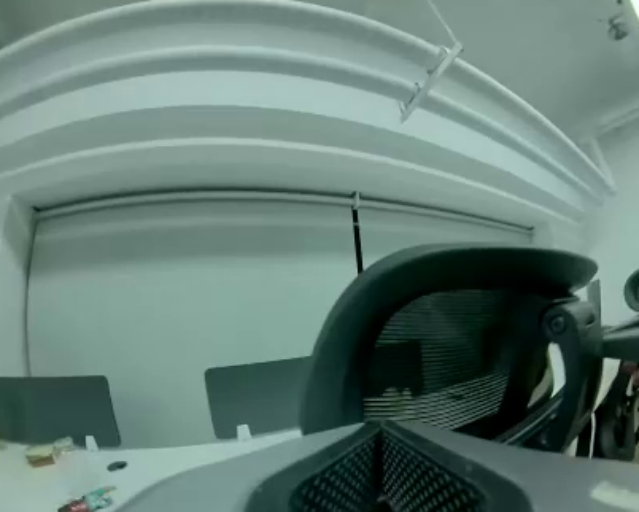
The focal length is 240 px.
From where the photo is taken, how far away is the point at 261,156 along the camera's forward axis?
1079 mm

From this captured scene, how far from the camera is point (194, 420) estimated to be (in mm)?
839

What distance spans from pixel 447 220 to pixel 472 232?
0.251 metres

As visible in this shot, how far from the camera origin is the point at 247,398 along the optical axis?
0.681m

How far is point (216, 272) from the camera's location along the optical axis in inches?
41.75

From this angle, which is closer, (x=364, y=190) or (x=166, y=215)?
(x=166, y=215)

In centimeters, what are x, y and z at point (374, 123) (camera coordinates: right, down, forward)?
(23.6, -64.2, 109.6)

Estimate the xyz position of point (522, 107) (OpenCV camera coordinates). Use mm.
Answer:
(894, -772, 839)

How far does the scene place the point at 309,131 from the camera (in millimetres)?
1099

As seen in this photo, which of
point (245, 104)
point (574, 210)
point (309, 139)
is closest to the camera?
point (245, 104)

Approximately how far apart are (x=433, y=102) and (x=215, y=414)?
1.454 m

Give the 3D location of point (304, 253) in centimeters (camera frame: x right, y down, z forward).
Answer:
(-7.3, -1.3, 118.0)

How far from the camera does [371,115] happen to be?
43.46 inches

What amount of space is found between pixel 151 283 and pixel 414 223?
4.572 feet

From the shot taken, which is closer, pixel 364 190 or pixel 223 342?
pixel 223 342

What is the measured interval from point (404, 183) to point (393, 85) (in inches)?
20.43

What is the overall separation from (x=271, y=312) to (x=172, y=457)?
2.203 ft

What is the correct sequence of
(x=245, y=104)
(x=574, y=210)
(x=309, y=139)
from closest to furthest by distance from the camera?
(x=245, y=104) → (x=309, y=139) → (x=574, y=210)

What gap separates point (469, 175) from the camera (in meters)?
1.369

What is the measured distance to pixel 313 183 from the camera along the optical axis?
1231 mm

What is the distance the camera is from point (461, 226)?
1.502 meters

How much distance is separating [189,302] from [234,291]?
0.197 meters
